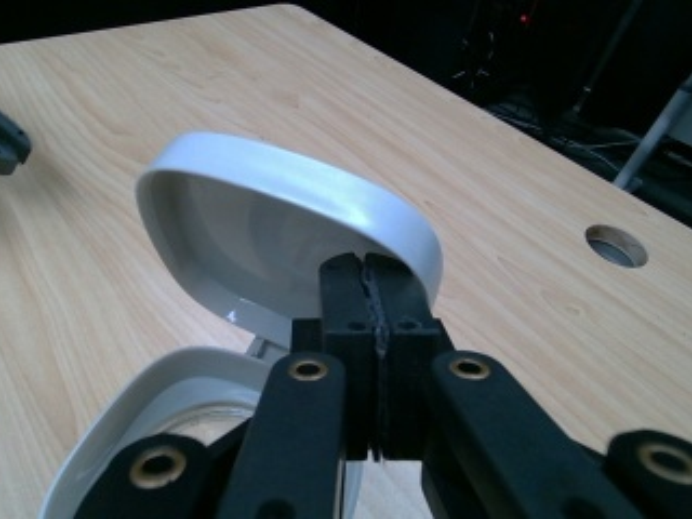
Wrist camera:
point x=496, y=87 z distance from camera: 78.4 in
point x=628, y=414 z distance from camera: 11.0 in
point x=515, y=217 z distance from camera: 15.6 in
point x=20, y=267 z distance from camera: 11.2 in
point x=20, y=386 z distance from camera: 9.2 in
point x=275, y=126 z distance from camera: 17.5 in
